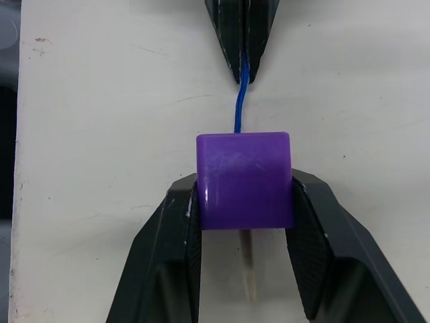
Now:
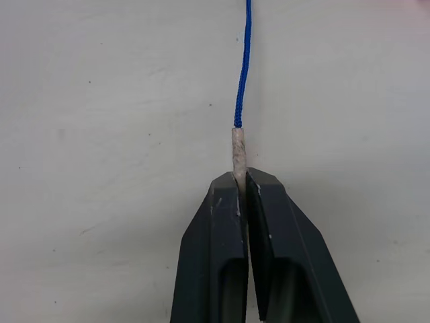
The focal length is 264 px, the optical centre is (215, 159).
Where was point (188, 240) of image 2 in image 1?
on the gripper
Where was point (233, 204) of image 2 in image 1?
on the gripper
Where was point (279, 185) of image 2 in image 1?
on the gripper
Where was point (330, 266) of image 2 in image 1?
on the gripper
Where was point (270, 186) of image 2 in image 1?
on the gripper
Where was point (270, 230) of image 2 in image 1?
on the gripper
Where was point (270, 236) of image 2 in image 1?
on the gripper
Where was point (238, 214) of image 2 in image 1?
on the gripper
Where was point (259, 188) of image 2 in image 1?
on the gripper
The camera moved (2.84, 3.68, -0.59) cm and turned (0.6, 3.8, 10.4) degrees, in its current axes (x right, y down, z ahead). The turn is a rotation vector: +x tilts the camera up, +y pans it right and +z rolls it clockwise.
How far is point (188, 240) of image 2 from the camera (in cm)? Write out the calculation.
Same point in image 1: it moves with the camera, so can't triangulate
Depth by eye ≈ 6.8 cm
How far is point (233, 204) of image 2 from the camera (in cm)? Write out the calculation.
Same point in image 1: it moves with the camera, so can't triangulate
Depth by eye ≈ 7.1 cm
